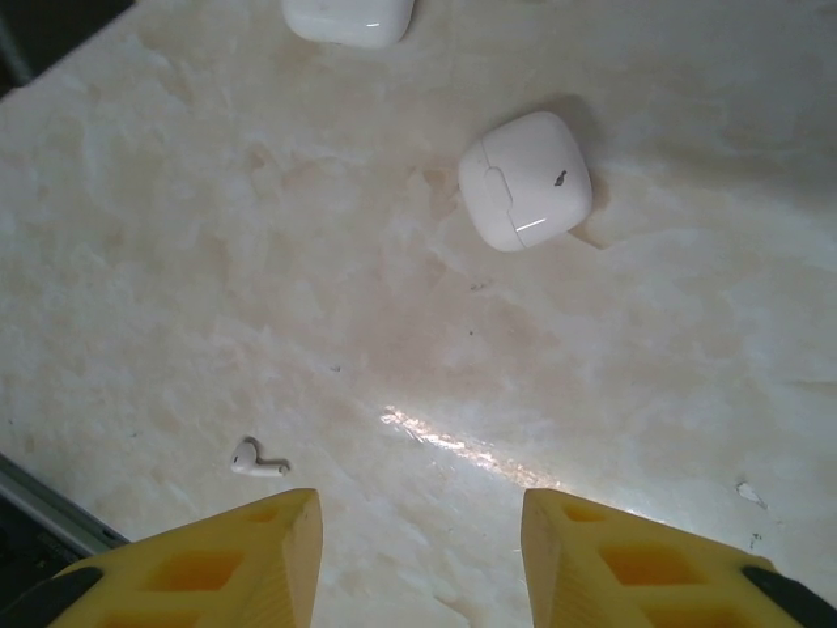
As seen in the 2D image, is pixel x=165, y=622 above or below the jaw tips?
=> below
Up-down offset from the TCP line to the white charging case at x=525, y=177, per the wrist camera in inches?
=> 1.5 up
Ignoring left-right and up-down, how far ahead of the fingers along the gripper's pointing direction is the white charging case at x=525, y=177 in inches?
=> 4.6
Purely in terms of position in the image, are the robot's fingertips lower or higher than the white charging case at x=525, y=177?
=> lower
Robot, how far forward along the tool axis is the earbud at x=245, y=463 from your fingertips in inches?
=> 6.0
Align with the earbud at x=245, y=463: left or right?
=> left
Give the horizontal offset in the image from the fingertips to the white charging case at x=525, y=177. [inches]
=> 1.5 to the right
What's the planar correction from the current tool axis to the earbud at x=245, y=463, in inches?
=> 3.8 to the left, 4.8 down
